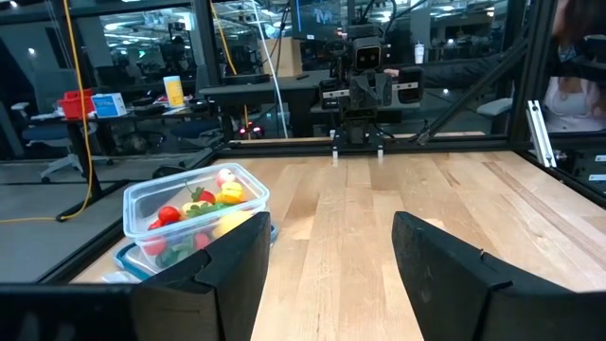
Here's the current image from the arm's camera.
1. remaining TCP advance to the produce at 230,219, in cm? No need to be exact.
22cm in the pointing direction.
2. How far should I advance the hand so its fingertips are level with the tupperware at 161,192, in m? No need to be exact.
Roughly 0.32m.
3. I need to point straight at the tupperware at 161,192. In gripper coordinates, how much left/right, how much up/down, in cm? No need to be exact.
You'd move 23cm to the left and 13cm down.
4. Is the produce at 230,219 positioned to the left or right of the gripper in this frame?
Left, that's it.
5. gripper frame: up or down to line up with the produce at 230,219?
Move down.
